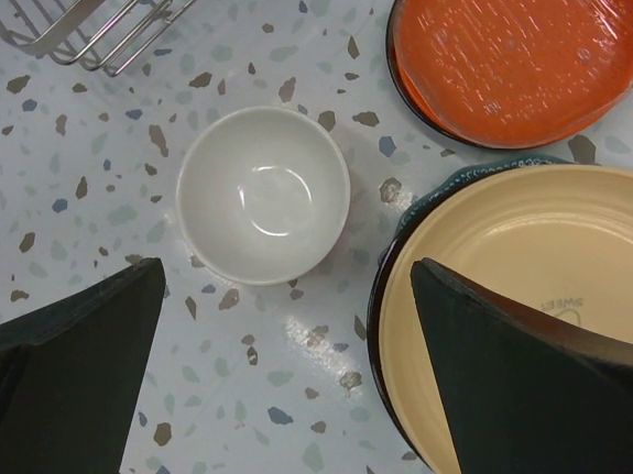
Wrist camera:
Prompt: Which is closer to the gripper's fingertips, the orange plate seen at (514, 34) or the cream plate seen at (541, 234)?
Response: the cream plate

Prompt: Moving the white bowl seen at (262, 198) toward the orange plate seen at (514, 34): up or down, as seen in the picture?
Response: up

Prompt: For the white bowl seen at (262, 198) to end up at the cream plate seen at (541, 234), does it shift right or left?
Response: right

